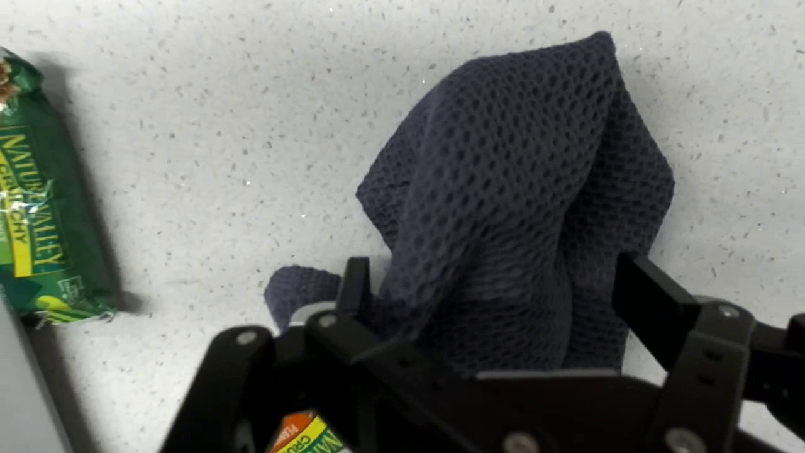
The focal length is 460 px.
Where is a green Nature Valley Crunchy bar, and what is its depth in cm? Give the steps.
Location: (44, 207)
Endpoints: (16, 54), (67, 322)
Size in pixels = √((67 - 16)² + (322 - 54)²) = 273 px
Actual size ≈ 12.5 cm
Distance from the camera = focal length × actual size / size in pixels = 460 × 12.5 / 273 = 21.1 cm
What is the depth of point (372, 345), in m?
0.10
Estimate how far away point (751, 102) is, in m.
0.22
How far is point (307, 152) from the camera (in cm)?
22.0
